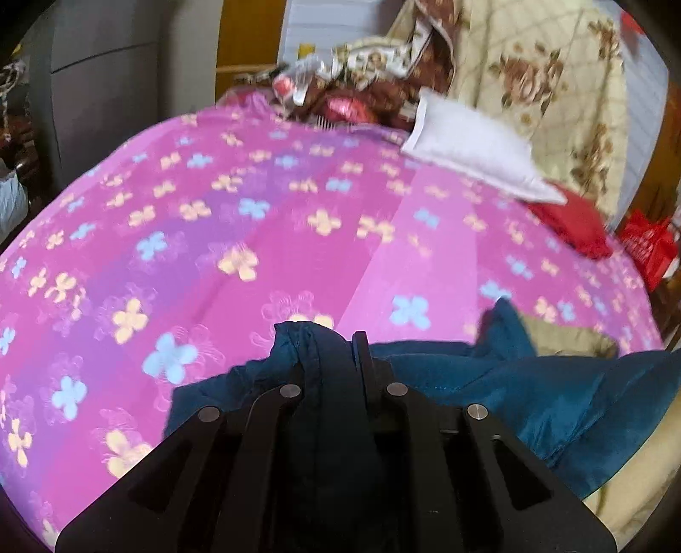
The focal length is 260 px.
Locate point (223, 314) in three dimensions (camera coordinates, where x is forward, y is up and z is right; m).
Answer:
(0.182, -0.027, -0.085)

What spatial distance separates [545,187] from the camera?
1.511 feet

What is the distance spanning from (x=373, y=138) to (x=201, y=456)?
0.65 metres

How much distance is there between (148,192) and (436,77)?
837 mm

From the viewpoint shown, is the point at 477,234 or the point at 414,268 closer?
the point at 414,268

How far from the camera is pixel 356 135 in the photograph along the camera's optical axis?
0.57 metres

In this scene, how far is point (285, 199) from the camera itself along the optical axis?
0.30 meters

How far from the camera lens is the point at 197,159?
0.35 metres

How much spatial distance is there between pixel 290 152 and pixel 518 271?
40.5 centimetres

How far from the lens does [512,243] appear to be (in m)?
0.34

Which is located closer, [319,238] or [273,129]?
[319,238]

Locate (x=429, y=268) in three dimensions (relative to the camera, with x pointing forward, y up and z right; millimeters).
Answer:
(260, 10, 95)

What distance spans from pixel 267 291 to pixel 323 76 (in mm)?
726

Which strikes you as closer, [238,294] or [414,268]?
[238,294]

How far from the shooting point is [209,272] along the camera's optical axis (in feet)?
0.68

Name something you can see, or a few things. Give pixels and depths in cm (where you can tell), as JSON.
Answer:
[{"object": "bed", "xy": [256, 204], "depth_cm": 28.8}, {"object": "teal-blue garment", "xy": [532, 396]}]

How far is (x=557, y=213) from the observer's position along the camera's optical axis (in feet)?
1.42

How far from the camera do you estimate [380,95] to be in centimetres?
60.8
